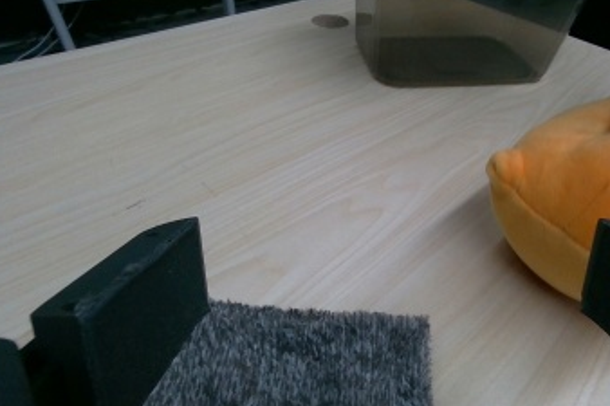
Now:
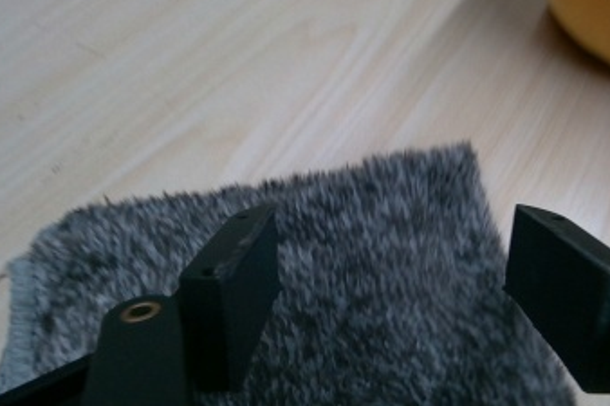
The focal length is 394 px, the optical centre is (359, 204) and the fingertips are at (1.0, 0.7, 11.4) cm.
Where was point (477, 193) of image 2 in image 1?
[422, 353]
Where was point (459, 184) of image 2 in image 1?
[411, 344]
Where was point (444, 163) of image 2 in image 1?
[404, 327]
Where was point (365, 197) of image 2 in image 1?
[349, 336]
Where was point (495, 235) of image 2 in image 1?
[427, 385]
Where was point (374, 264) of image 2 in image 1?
[340, 382]
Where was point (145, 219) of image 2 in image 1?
[213, 315]
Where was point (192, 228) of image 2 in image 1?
[239, 328]
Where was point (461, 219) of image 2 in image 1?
[407, 367]
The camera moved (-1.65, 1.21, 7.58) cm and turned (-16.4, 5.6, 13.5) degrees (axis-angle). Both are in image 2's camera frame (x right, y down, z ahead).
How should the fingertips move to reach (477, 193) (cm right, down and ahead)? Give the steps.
Same point in image 1: (422, 353)
Lens distortion: small
With the camera's turn undone = (422, 353) rotated by (16.4, -5.6, -13.5) degrees = (399, 221)
Parallax in x = 399 - 477 = -78 px
Pixels from centre = 399 - 359 = 40 px
Depth = (focal length · move right - pixels from centre · move ahead) / parallax = (394 · (-1.65) - 40 · 7.58) / (-78) = (-650.1 - 303.2) / (-78) = -953.3 / (-78) = 12.2 cm
Right of the camera = (x - centre x) · depth / focal length = (477 - 359) · 12.2 / 394 = 3.7 cm
Down from the camera = (y - centre y) · depth / focal length = (193 - 204) · 12.2 / 394 = -0.3 cm
From the fingertips = (right, down, depth) - fingertips = (3.7, -0.3, 12.2) - (1.0, 0.7, 11.4) = (2.7, -1.0, 0.8) cm
Between the fingers? maybe
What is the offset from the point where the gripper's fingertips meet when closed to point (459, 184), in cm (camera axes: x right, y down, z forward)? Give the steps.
Same point in image 1: (411, 344)
Lens distortion: small
With the camera's turn undone = (411, 344) rotated by (16.4, -5.6, -13.5) degrees = (387, 216)
Parallax in x = 387 - 459 = -72 px
Pixels from centre = 387 - 359 = 28 px
Depth = (focal length · move right - pixels from centre · move ahead) / parallax = (394 · (-1.65) - 28 · 7.58) / (-72) = (-650.1 - 212.24) / (-72) = -862.34 / (-72) = 12.0 cm
Right of the camera = (x - centre x) · depth / focal length = (459 - 359) · 12.0 / 394 = 3.0 cm
Down from the camera = (y - centre y) · depth / focal length = (184 - 204) · 12.0 / 394 = -0.6 cm
From the fingertips = (right, down, depth) - fingertips = (3.0, -0.6, 12.0) - (1.0, 0.7, 11.4) = (2.0, -1.3, 0.6) cm
Between the fingers? maybe
